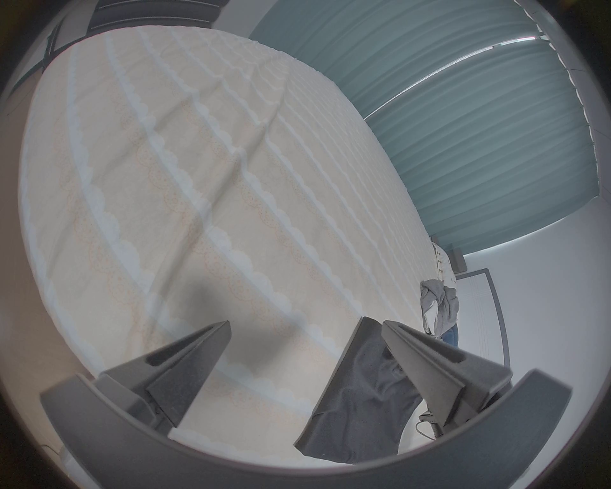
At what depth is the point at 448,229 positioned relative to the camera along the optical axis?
137.4 centimetres

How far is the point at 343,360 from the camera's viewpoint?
0.620 feet

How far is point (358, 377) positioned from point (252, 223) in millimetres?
239

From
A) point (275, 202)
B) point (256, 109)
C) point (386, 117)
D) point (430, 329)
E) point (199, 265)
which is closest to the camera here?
point (199, 265)

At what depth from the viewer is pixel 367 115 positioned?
1.15 metres

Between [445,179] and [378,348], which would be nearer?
[378,348]

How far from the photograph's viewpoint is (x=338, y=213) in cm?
28.5

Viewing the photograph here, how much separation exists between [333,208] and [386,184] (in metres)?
0.49

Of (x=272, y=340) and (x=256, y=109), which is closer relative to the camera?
(x=272, y=340)

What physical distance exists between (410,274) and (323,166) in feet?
1.45

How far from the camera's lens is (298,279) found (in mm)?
186

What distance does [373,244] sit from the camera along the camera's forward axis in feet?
1.13

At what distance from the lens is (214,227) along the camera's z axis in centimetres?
13.8

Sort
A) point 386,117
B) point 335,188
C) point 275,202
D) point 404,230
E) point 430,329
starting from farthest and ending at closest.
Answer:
point 386,117, point 404,230, point 430,329, point 335,188, point 275,202

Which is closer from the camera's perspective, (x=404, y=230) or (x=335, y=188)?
(x=335, y=188)

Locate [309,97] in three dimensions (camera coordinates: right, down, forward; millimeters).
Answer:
(15, -449, 402)

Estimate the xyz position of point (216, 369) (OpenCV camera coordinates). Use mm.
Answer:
(-70, 100, 102)

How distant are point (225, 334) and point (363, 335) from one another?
205 mm

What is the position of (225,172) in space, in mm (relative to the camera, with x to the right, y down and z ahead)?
(-85, -77, 158)

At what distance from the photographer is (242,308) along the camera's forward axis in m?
0.14

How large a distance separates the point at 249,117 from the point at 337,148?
0.26 metres

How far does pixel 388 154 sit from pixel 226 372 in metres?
1.69

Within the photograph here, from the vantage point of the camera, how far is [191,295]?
110mm
